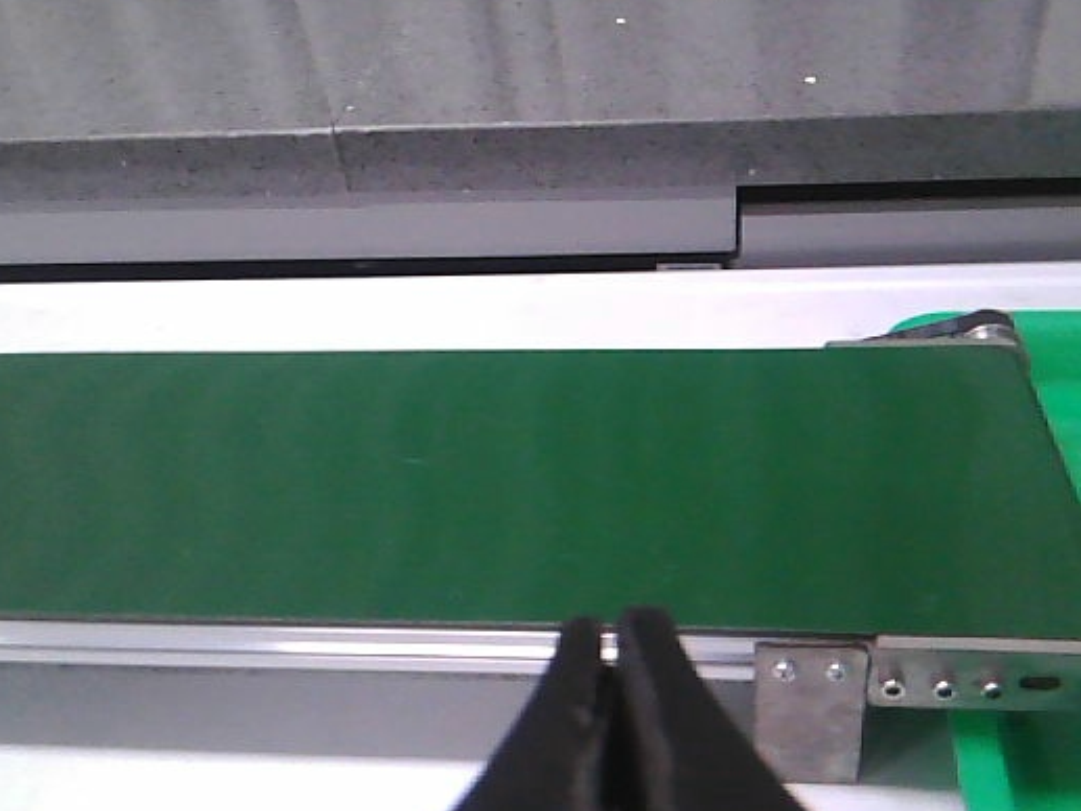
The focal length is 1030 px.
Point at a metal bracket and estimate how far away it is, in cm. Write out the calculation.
Location: (810, 686)
Edge pixels: (755, 711), (862, 714)
Span in the image = √((862 − 755)² + (714 − 711)²) = 107 px
Real span ≈ 3.3 cm
Distance from the camera = focal length × real span / span in the image = 1030 × 3.3 / 107 = 31.8 cm
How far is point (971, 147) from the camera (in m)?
0.55
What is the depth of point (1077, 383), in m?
0.50
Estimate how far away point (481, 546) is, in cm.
35.1
